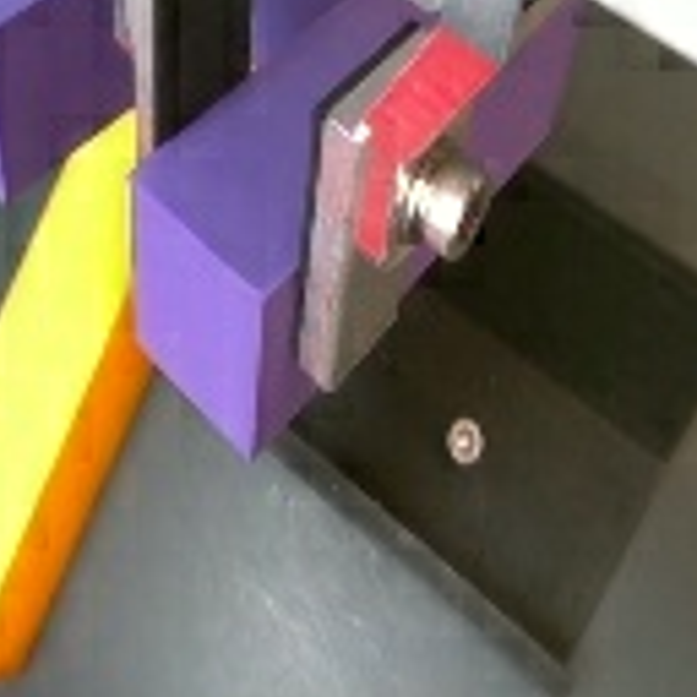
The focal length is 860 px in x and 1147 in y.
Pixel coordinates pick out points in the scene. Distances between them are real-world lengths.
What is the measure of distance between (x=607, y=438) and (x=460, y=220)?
5.91 inches

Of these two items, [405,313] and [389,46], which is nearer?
[389,46]

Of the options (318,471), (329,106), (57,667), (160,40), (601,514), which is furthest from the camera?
(57,667)

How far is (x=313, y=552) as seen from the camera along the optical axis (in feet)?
0.881

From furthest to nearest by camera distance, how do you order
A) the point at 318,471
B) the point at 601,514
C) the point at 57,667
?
the point at 57,667
the point at 601,514
the point at 318,471

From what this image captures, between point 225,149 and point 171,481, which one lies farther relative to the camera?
point 171,481

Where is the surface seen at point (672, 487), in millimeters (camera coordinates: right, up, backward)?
(90, -30, -257)

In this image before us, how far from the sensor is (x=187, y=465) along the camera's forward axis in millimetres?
280

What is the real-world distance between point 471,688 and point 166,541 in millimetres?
102

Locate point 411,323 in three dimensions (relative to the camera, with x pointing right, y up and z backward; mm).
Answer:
(18, 5, -271)

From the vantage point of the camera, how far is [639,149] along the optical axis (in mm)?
275

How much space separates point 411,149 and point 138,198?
0.169 ft

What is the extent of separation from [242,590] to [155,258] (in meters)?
0.139

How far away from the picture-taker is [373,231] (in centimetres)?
12.4

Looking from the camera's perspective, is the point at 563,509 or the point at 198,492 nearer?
the point at 563,509

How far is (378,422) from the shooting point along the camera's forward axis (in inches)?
10.53

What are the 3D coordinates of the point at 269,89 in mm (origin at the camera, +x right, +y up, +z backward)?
(-15, 37, -164)

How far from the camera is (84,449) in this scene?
0.862 ft

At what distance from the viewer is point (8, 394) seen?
0.833 ft

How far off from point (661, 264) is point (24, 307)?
181mm

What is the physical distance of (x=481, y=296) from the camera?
0.862 feet

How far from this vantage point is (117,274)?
0.255 metres

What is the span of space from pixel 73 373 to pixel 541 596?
5.74 inches
